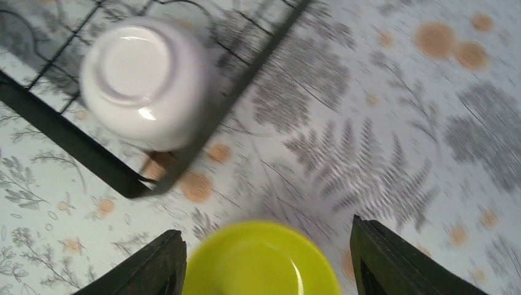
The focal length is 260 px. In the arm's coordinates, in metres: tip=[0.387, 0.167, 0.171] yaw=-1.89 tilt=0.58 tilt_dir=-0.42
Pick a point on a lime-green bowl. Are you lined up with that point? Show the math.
Lime-green bowl: at (257, 259)
Spot straight below the gripper: (259, 207)
Error right in the picture: about -0.001 m
Error up in the picture: about -0.040 m
Picture right, in the arm's axes = (cos(yaw), sin(yaw)) = (cos(-1.89), sin(-1.89)) = (-0.314, -0.949)
Picture up, in the arm's axes = (-sin(yaw), cos(yaw)) = (0.949, -0.314)
Move = error right * picture right + error up * picture up = -0.001 * (-0.314, -0.949) + (-0.040) * (0.949, -0.314) = (-0.038, 0.014) m
Target = tip + move = (0.387, 0.167) + (-0.038, 0.014) = (0.349, 0.181) m
Distance to move = sqrt((-0.038)^2 + 0.014^2) = 0.040 m
Lined up (within 0.02 m)? 0.040 >= 0.02, so no
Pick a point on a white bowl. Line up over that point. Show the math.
White bowl: at (145, 70)
Spot straight below the gripper: (259, 207)
Error right in the picture: about -0.080 m
Error up in the picture: about 0.102 m
Picture right, in the arm's axes = (cos(yaw), sin(yaw)) = (cos(-1.89), sin(-1.89)) = (-0.314, -0.949)
Picture up, in the arm's axes = (-sin(yaw), cos(yaw)) = (0.949, -0.314)
Move = error right * picture right + error up * picture up = -0.080 * (-0.314, -0.949) + 0.102 * (0.949, -0.314) = (0.122, 0.044) m
Target = tip + move = (0.387, 0.167) + (0.122, 0.044) = (0.509, 0.211) m
Distance to move = sqrt(0.122^2 + 0.044^2) = 0.130 m
Lined up to begin with (within 0.02 m)? 0.130 >= 0.02, so no
